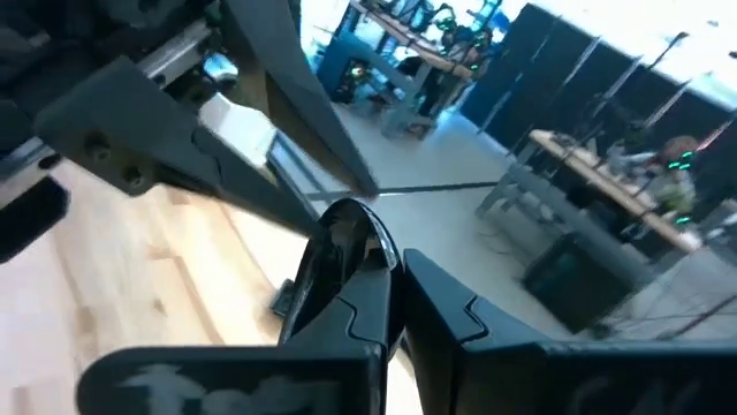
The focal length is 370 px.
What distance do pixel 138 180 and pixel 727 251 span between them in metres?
4.031

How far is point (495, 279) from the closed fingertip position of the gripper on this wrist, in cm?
264.5

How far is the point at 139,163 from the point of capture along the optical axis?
11.6 cm

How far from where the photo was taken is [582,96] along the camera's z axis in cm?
419.3

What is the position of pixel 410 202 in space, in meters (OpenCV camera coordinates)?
(0.329, -0.014, 2.868)

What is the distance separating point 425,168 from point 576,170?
50.66 inches

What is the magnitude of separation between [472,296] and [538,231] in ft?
12.238

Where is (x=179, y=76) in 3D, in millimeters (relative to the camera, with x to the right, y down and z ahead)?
(-71, -48, 141)

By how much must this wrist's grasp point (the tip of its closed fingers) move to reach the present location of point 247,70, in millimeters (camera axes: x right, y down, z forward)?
(-52, -64, 20)

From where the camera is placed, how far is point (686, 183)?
2.316 meters

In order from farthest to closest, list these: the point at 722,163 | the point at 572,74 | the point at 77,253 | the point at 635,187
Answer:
the point at 572,74, the point at 722,163, the point at 635,187, the point at 77,253

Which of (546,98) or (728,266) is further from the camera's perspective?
(546,98)

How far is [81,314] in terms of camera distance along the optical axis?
382mm

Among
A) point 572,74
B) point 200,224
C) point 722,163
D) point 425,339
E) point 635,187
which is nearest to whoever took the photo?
point 425,339

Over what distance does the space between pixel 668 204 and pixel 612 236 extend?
0.377 m

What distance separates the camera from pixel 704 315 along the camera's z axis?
2626 mm

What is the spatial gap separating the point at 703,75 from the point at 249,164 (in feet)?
15.942

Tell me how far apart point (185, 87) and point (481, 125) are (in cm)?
515.1

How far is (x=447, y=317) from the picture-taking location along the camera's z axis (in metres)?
0.066

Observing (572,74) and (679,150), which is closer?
(679,150)

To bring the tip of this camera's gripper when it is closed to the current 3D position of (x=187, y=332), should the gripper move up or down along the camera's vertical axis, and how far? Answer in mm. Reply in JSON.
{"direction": "down", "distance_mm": 126}

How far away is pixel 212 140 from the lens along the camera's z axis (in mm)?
111

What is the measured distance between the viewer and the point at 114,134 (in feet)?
0.325

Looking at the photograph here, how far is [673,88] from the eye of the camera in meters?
3.668

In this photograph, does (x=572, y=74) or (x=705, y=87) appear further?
(x=572, y=74)

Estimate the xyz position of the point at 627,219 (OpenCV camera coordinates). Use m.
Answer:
(1.743, 0.105, 2.490)

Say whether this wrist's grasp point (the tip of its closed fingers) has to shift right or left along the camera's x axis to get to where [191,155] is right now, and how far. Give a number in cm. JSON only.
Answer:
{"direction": "left", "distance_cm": 6.2}
